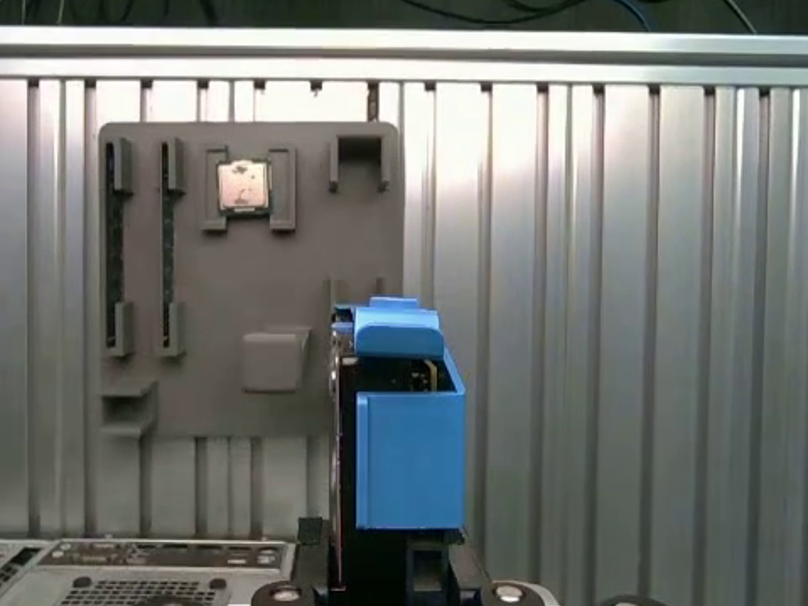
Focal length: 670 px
straight-line distance the small chip at (245, 186) to the perforated metal case panel at (64, 574) (centimetres) = 27.1
grip width for the small chip at (245, 186) (centimetres) = 3.4
nearer the camera, the disk at (404, 434) or the grey fixture plate at (216, 333) = disk
